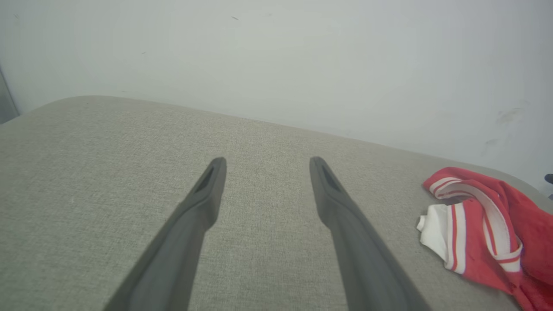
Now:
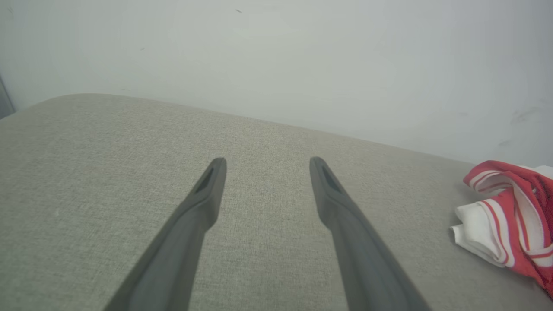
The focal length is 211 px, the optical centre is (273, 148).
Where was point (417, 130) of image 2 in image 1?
[405, 130]
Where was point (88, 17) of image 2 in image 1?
[91, 23]
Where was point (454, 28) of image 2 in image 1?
[437, 33]
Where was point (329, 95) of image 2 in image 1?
[321, 97]
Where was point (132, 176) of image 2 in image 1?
[138, 169]
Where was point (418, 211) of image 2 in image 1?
[397, 201]
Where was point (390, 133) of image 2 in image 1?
[379, 133]
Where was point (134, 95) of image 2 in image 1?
[134, 97]
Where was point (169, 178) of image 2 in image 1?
[171, 171]
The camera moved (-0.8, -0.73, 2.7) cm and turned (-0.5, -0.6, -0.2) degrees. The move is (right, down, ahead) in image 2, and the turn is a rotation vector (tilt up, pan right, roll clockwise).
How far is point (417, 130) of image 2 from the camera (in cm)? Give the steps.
Same point in image 1: (405, 130)
Lens distortion: small
Without the rotation = (405, 130) rotated by (0.5, 0.6, 0.2) degrees = (408, 128)
Disparity in x = 408 - 417 = -9 px, too small to triangulate
Estimated depth ≈ 58.3 cm
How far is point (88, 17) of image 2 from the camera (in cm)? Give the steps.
Same point in image 1: (91, 23)
Lens distortion: too large to triangulate
Estimated depth ≈ 43.7 cm
